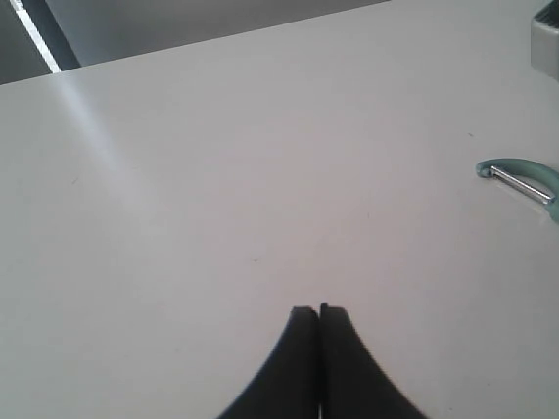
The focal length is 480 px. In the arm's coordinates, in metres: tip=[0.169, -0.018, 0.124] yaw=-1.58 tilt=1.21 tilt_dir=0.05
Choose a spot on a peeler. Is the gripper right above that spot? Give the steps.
Peeler: pixel (534, 187)
Going straight down, the gripper lands: below the image
Error right in the image: about 0.135 m
Error up in the image: about 0.199 m
Image right, in the arm's axes = (cos(yaw), sin(yaw)) = (cos(-1.58), sin(-1.58)) = (-0.009, -1.000)
Image up, in the arm's axes = (-sin(yaw), cos(yaw)) = (1.000, -0.009)
Move = error right * image right + error up * image up = 0.135 * (-0.009, -1.000) + 0.199 * (1.000, -0.009) = (0.198, -0.137) m
Goal = tip + move = (0.169, -0.018) + (0.198, -0.137) = (0.367, -0.155) m
Length of the move = sqrt(0.198^2 + (-0.137)^2) = 0.241 m
Lined up (within 0.02 m)? 0.241 >= 0.02, so no
